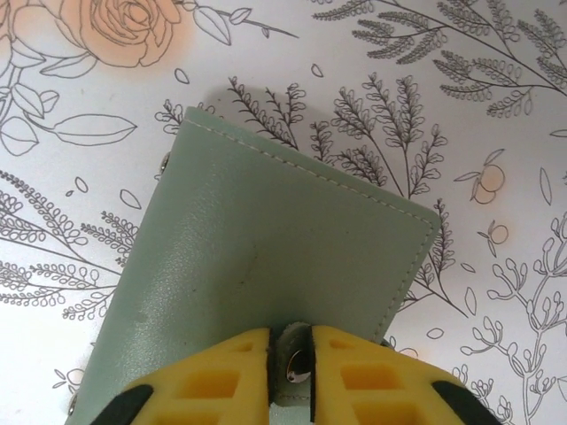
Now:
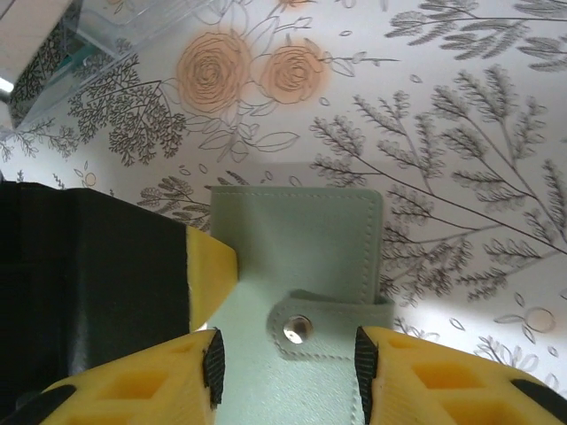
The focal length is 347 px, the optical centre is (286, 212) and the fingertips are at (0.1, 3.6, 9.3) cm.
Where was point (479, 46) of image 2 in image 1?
[395, 45]
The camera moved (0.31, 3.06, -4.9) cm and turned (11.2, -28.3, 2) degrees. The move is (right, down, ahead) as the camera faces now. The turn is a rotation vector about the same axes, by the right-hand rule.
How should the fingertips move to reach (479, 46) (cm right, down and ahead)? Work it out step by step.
Match in image 1: (395, 45)
Lens distortion: small
Without the rotation = (395, 45) rotated by (-11.2, 28.3, -2) degrees = (611, 75)
Parallax in x = 611 - 479 = 132 px
Pixels from centre = 611 - 286 = 325 px
Depth = (focal length * move right - pixels from centre * move ahead) / parallax = (347 * 0.31 - 325 * (-4.9)) / 132 = (107.57 - (-1592.5)) / 132 = 1700.07 / 132 = 12.9 cm
Right of the camera: about 7.3 cm
Down from the camera: about -6.3 cm
From the fingertips = (right, down, depth) - fingertips = (7.3, -6.3, 12.9) - (0.1, 3.6, 9.3) = (7.2, -9.9, 3.6) cm
If I closed now, would that point be between the fingertips? no
